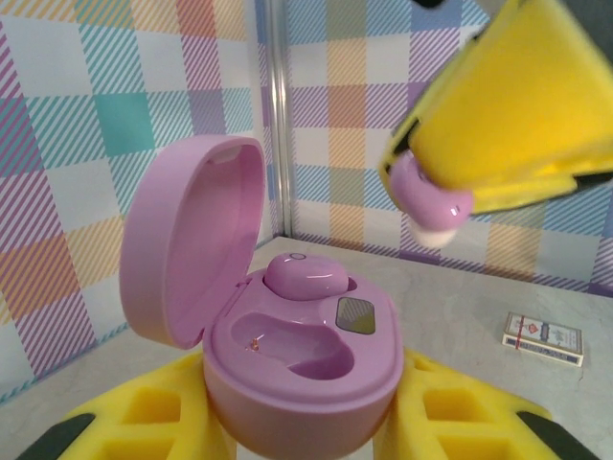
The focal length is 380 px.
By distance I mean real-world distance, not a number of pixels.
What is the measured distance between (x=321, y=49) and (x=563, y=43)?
0.808 meters

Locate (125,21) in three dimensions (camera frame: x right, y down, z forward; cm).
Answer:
(-25.7, -30.7, 54.6)

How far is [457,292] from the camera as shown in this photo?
0.639 m

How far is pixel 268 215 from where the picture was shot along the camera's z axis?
3.046 feet

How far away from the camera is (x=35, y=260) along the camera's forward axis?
0.485 metres

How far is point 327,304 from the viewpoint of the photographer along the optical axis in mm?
85

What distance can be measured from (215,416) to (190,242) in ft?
0.115

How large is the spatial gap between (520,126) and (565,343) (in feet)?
1.723

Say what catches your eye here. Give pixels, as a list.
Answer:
- open purple charging case (301, 369)

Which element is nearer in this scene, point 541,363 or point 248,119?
point 541,363

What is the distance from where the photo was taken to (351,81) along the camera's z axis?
0.786m

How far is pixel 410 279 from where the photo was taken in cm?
69.1

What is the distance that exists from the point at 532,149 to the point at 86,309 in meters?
0.615

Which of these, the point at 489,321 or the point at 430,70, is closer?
the point at 489,321

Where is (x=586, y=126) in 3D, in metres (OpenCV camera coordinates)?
(0.053, -0.019, 0.069)

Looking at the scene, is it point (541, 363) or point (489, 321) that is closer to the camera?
point (541, 363)

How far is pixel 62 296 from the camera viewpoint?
52.1 cm

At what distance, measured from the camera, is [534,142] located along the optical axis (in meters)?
0.073
